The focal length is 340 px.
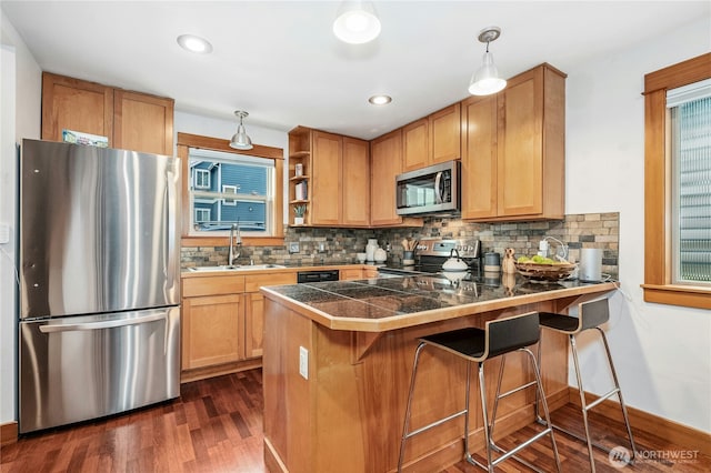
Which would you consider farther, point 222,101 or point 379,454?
point 222,101

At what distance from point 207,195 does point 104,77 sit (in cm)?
128

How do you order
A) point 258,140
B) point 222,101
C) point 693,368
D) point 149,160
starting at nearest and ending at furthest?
point 693,368, point 149,160, point 222,101, point 258,140

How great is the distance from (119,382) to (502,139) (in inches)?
127

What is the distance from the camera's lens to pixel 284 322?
5.21 feet

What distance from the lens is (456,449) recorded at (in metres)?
1.81

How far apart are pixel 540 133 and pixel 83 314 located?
10.7 ft

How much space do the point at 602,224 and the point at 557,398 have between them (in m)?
1.25

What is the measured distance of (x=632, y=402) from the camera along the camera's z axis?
2.13 meters

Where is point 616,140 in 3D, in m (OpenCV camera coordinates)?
(1.71, -0.63, 2.21)

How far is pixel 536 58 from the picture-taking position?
7.37 feet

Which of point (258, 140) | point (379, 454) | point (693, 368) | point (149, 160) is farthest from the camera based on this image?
point (258, 140)

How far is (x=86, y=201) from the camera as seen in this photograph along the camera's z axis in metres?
2.16

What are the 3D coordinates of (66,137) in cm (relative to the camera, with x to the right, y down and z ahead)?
(-214, -74, 249)

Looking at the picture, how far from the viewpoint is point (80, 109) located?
8.39ft

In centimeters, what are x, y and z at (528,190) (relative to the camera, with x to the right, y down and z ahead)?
(124, -33, 241)

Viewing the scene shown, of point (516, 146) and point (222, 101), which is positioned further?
point (222, 101)

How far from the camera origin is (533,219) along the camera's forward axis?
253 cm

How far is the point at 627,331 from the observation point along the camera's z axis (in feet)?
7.08

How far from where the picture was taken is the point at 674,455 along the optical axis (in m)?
1.84

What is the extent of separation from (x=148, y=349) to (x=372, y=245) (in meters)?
2.64

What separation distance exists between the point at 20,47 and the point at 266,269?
2.19 meters

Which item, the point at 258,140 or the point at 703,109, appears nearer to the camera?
the point at 703,109
